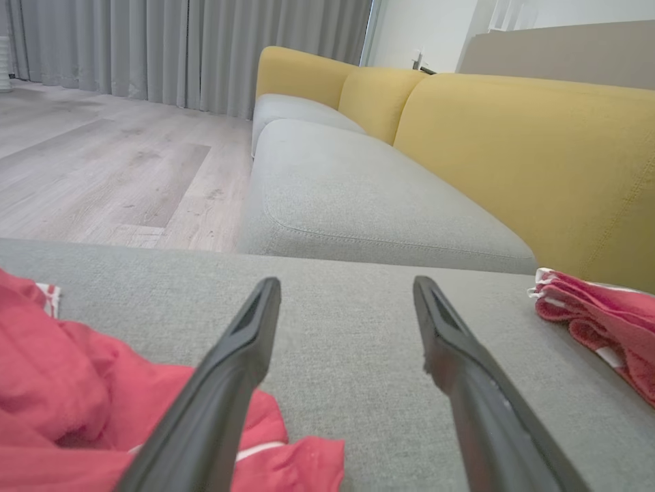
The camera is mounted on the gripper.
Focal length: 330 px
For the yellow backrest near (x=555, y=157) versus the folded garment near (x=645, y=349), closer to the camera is the folded garment.
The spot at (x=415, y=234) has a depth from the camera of 0.560 m.
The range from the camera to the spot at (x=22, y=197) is 1.091 m.
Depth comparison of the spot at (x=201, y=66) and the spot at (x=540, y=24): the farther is the spot at (x=201, y=66).
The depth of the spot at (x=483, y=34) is 1.496 m.
